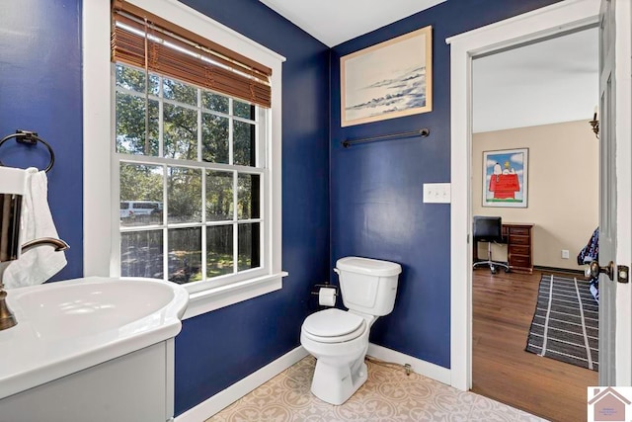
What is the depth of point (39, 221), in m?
1.002
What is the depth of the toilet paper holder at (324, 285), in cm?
224.6
